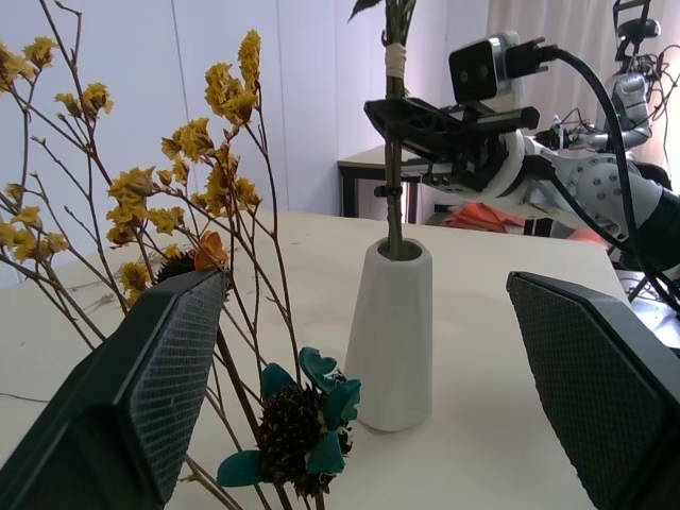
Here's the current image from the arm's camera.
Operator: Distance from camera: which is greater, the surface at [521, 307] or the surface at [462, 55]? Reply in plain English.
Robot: The surface at [462, 55] is farther.
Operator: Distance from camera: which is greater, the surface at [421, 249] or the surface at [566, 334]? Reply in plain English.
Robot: The surface at [421, 249] is farther.
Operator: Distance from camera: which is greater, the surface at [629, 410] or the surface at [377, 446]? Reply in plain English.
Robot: The surface at [377, 446] is farther.
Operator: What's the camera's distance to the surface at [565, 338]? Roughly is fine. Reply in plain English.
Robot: I'd say 79 millimetres.
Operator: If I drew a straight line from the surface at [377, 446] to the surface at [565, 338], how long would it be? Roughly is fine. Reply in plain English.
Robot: That's roughly 279 millimetres.
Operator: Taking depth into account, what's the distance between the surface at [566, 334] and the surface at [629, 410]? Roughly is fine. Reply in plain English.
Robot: Around 18 millimetres.
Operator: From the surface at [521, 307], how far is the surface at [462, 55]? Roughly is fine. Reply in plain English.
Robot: Around 257 millimetres, point to point.
